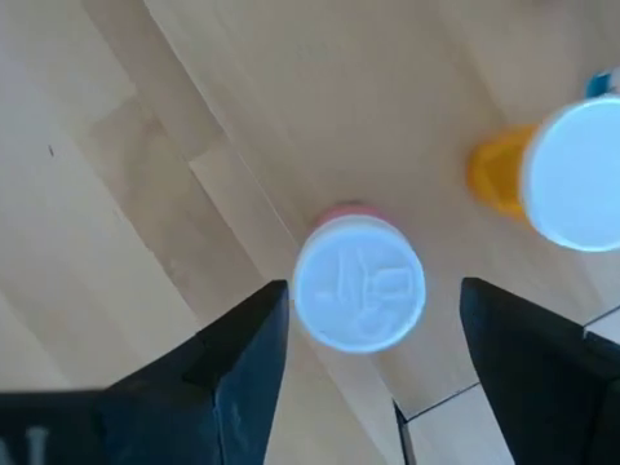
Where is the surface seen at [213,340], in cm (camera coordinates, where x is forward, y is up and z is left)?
(7.2, -1.8, 1.6)

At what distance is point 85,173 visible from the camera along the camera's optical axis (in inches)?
8.99

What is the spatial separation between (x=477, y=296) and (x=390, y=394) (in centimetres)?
14.7

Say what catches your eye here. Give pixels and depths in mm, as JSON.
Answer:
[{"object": "orange bottle", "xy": [588, 175], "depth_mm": 116}]

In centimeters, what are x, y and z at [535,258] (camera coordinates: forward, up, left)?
(18.9, -1.2, -10.6)

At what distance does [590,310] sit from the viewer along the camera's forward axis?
0.640 feet

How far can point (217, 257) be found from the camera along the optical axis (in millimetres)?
227

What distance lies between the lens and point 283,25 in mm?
175

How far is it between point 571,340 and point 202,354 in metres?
0.062

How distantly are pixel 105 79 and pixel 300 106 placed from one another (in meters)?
0.114

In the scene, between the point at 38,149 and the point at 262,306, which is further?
the point at 38,149

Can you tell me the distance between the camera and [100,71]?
0.727 ft

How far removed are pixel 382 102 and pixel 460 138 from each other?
0.038 meters

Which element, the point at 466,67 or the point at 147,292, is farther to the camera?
the point at 147,292

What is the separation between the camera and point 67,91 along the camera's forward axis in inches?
8.83

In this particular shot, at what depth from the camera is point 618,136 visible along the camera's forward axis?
0.114 m

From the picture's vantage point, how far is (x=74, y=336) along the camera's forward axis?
0.787ft

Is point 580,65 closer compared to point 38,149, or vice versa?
point 580,65
